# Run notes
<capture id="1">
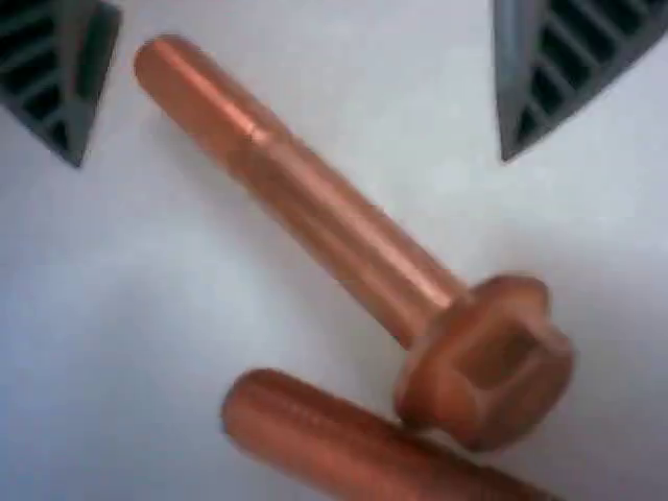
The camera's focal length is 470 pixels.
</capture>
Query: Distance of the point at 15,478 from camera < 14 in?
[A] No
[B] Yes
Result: B
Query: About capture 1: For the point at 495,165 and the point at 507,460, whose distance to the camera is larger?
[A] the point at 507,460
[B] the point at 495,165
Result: A
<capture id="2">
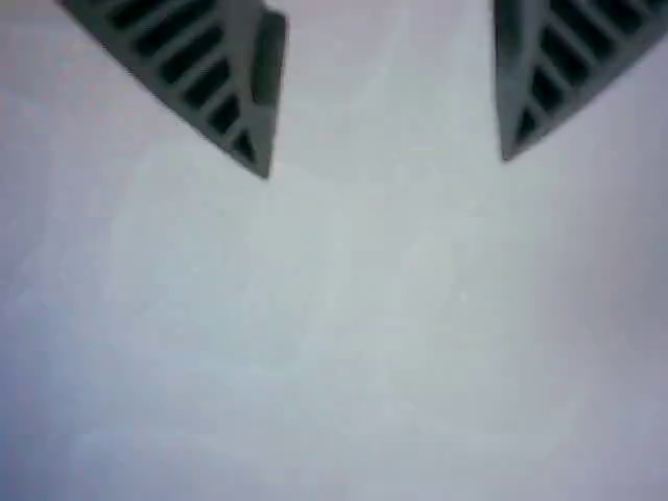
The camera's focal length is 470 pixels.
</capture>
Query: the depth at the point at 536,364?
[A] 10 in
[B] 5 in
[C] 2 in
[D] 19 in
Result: A
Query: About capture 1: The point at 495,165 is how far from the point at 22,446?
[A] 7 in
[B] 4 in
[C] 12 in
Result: A
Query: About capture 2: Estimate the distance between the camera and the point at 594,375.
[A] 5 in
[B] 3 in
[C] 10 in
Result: C
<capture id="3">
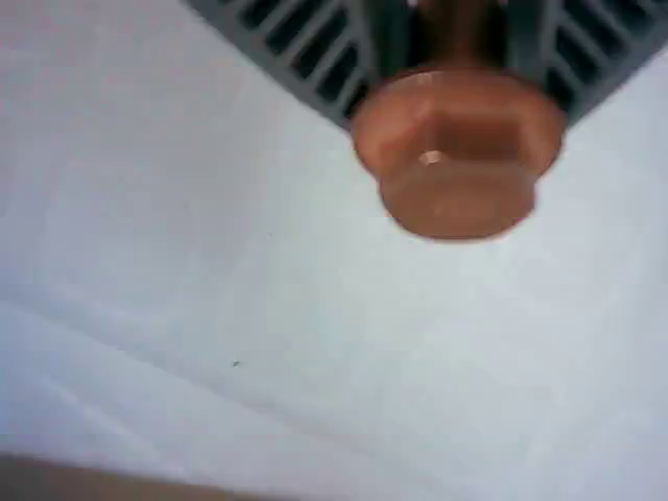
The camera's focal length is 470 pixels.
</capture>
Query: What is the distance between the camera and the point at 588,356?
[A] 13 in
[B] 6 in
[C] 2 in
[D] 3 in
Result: A
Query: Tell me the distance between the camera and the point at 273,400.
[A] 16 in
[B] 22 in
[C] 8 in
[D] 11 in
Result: D
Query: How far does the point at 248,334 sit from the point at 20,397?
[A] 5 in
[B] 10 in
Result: A
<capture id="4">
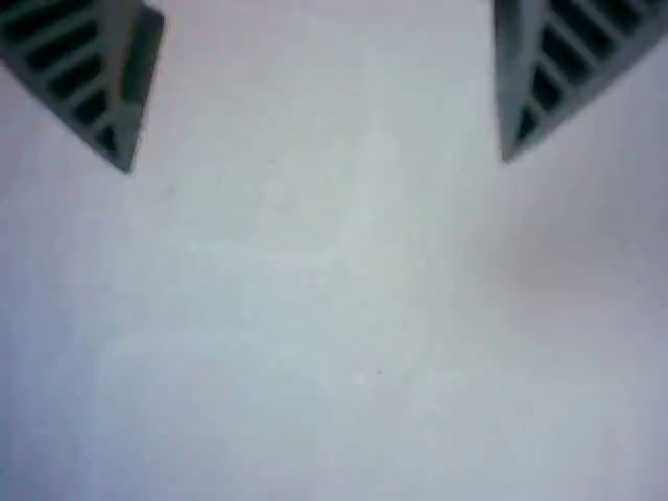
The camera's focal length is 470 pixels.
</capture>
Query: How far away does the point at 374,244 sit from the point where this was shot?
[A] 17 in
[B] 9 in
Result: B
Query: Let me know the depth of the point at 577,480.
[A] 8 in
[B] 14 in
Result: A
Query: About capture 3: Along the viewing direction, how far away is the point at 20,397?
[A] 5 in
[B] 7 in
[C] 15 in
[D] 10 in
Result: D
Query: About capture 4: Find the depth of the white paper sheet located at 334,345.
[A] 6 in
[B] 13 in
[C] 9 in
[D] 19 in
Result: C
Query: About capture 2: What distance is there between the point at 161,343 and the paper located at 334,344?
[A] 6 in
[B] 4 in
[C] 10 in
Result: B
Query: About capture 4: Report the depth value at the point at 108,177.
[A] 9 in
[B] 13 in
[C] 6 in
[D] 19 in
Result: A
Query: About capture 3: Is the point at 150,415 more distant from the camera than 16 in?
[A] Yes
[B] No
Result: B
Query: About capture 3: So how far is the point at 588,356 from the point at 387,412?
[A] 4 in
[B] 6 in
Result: B
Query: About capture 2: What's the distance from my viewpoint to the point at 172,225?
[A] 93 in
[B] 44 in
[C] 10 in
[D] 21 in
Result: C
